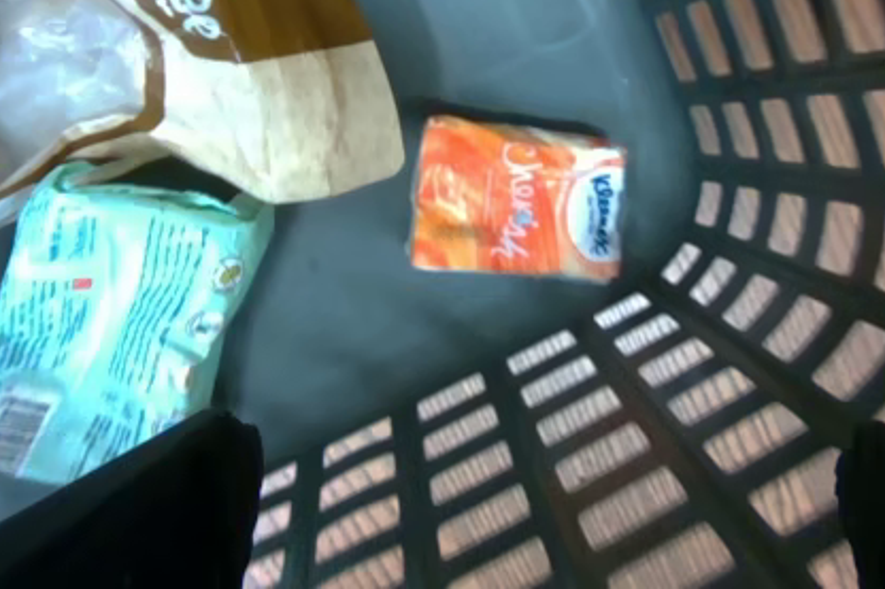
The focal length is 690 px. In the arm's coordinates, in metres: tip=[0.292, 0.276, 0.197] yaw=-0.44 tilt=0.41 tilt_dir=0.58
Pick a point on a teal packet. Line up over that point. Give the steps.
Teal packet: at (132, 262)
Going straight down, the gripper lands at: (449, 259)
Error right in the image: about -0.099 m
Error up in the image: about 0.001 m
Image right, in the arm's axes = (cos(yaw), sin(yaw)) = (cos(-0.44), sin(-0.44)) = (0.905, -0.426)
Image up, in the arm's axes = (-sin(yaw), cos(yaw)) = (0.426, 0.905)
Move = error right * image right + error up * image up = -0.099 * (0.905, -0.426) + 0.001 * (0.426, 0.905) = (-0.089, 0.043) m
Target = tip + move = (0.292, 0.276) + (-0.089, 0.043) = (0.203, 0.319) m
Length of the move = sqrt((-0.089)^2 + 0.043^2) = 0.099 m
Lined up already (within 0.02 m)? 0.099 >= 0.02, so no
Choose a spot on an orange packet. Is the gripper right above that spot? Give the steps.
Orange packet: at (522, 183)
Going straight down, the gripper lands at: (449, 259)
Error right in the image: about 0.025 m
Error up in the image: about 0.026 m
Image right, in the arm's axes = (cos(yaw), sin(yaw)) = (cos(-0.44), sin(-0.44)) = (0.905, -0.426)
Image up, in the arm's axes = (-sin(yaw), cos(yaw)) = (0.426, 0.905)
Move = error right * image right + error up * image up = 0.025 * (0.905, -0.426) + 0.026 * (0.426, 0.905) = (0.034, 0.013) m
Target = tip + move = (0.292, 0.276) + (0.034, 0.013) = (0.326, 0.289) m
Length of the move = sqrt(0.034^2 + 0.013^2) = 0.036 m
Lined up (within 0.02 m)? 0.036 >= 0.02, so no
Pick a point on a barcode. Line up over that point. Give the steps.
Barcode: at (20, 415)
Going straight down, the gripper lands at: (449, 259)
Error right in the image: about -0.137 m
Error up in the image: about -0.049 m
Image right, in the arm's axes = (cos(yaw), sin(yaw)) = (cos(-0.44), sin(-0.44)) = (0.905, -0.426)
Image up, in the arm's axes = (-sin(yaw), cos(yaw)) = (0.426, 0.905)
Move = error right * image right + error up * image up = -0.137 * (0.905, -0.426) + (-0.049) * (0.426, 0.905) = (-0.145, 0.014) m
Target = tip + move = (0.292, 0.276) + (-0.145, 0.014) = (0.147, 0.290) m
Length of the move = sqrt((-0.145)^2 + 0.014^2) = 0.146 m
Lined up already (within 0.02 m)? 0.146 >= 0.02, so no
